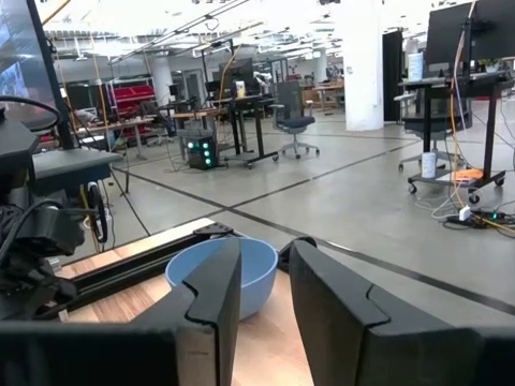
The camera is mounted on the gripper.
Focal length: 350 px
Query: Forward distance along the gripper's pointing direction, fingertips to the blue bowl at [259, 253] (millimetres)? Return JSON.
Result: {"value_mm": 338}
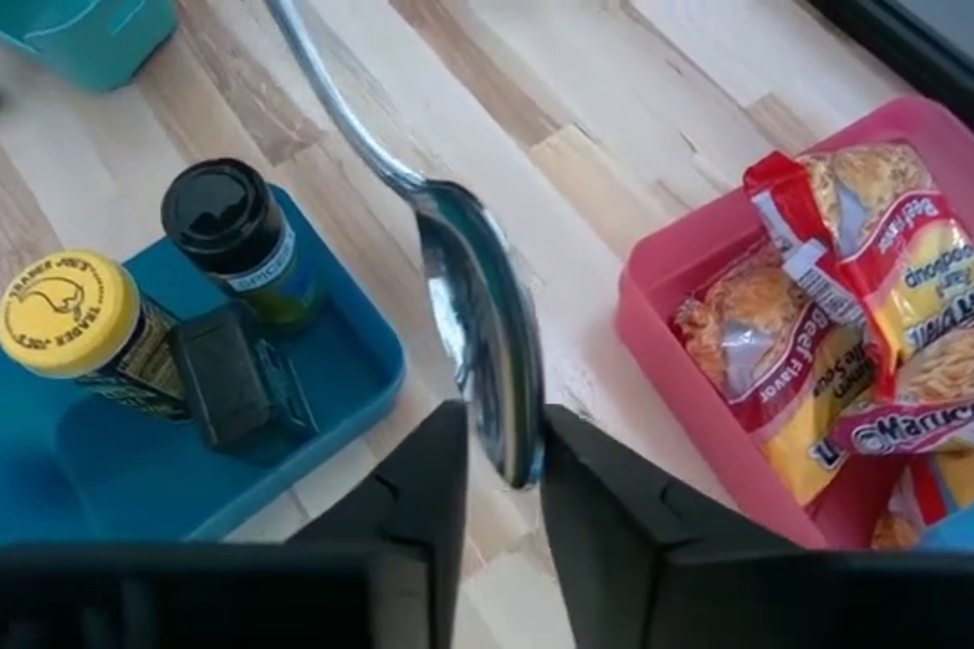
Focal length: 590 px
Query: Forward distance along the gripper's pointing direction, fingertips to the teal container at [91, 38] (millimetres)? Return JSON.
Result: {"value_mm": 289}
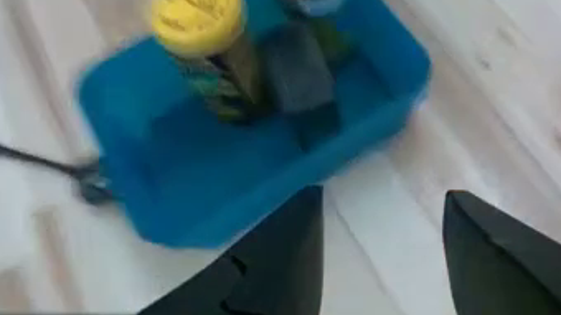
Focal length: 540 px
Query: Forward distance along the gripper's pointing direction, fingertips to the yellow-lidded jar (millimetres)? Return JSON.
Result: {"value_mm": 186}
